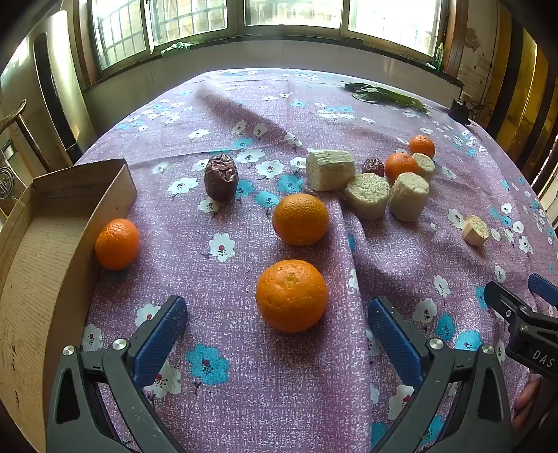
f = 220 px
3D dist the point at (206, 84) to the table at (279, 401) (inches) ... 18.8
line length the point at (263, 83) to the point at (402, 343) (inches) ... 19.0
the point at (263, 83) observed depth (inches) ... 14.7
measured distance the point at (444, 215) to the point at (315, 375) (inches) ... 6.8
